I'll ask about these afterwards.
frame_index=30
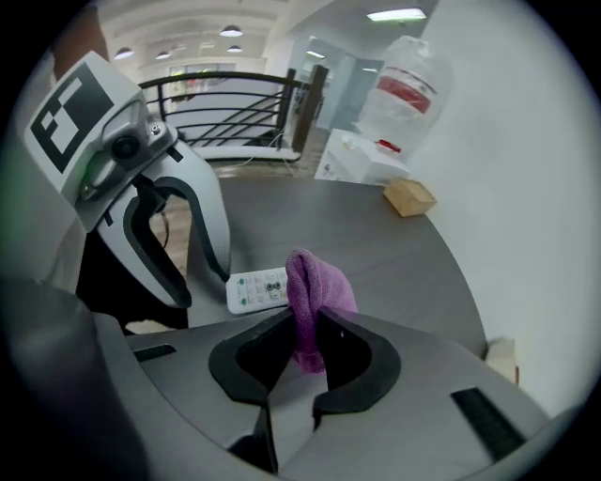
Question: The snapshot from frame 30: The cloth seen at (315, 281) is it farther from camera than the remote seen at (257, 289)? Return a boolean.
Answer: False

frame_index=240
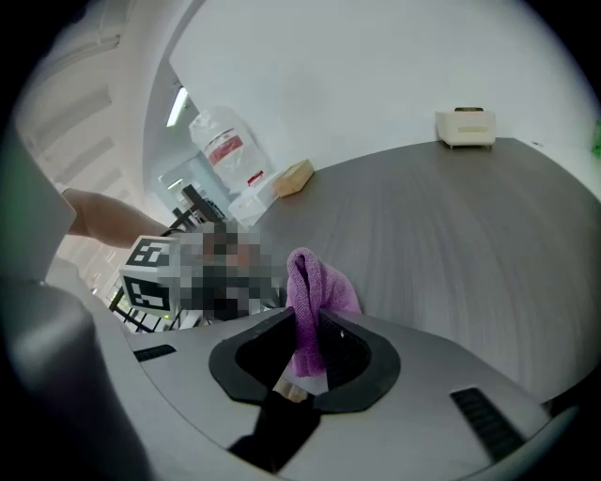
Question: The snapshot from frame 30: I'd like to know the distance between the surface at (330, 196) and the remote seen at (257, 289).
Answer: 27.6 cm

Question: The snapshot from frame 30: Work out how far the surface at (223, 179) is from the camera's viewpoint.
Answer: 27.7 cm

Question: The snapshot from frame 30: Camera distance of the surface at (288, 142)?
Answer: 172.2 cm

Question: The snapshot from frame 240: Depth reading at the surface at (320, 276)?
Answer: 10.9 cm

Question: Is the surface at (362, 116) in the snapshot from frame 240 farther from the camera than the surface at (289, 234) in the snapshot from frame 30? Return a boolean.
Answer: True

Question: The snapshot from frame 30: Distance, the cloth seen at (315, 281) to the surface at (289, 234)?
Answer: 15.4 cm

